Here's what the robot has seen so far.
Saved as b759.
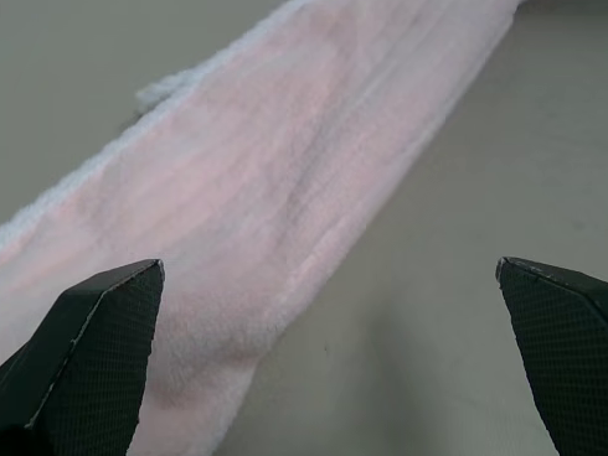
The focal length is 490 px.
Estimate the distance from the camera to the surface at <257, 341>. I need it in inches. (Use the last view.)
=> 6 inches
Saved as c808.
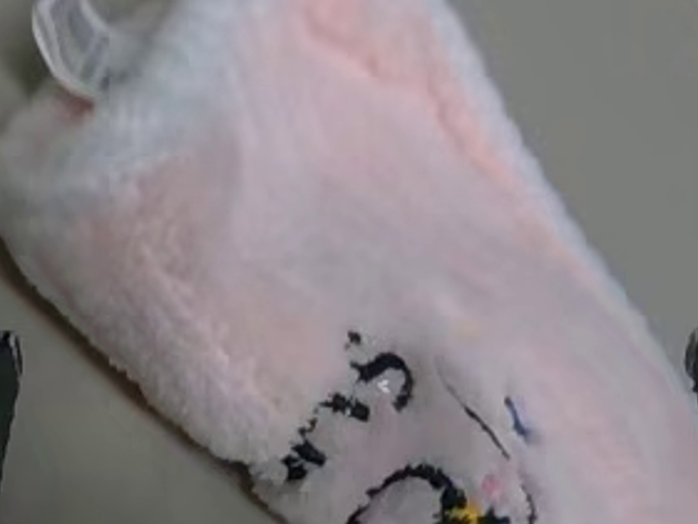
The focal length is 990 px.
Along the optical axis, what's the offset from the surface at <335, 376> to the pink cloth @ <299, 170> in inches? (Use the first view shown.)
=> 2 inches
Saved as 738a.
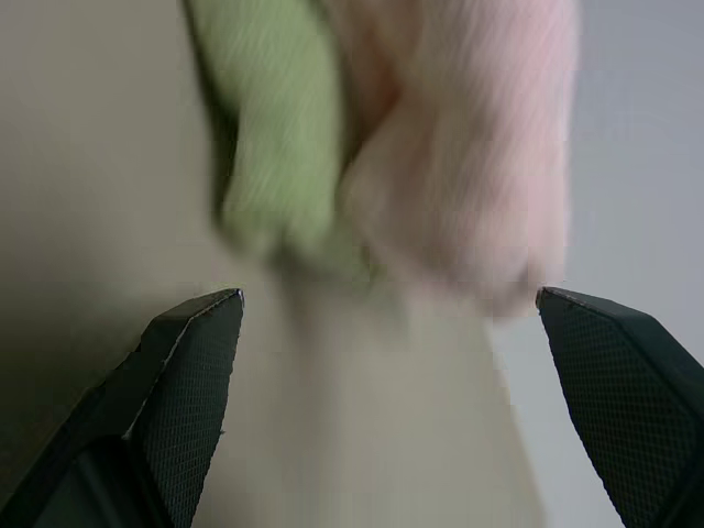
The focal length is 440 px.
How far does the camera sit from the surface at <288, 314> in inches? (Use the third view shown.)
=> 5 inches
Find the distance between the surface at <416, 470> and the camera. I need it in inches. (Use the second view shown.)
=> 6 inches
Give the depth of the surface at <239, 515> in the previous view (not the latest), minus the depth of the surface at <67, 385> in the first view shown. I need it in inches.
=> 3 inches
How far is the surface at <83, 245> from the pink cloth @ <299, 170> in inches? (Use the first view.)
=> 3 inches
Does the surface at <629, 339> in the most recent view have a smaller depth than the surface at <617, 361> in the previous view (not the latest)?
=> yes
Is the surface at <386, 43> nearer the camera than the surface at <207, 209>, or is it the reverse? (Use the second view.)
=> the surface at <207, 209>
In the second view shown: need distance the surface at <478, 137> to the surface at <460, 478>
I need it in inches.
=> 3 inches
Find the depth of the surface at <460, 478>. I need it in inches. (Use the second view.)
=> 6 inches
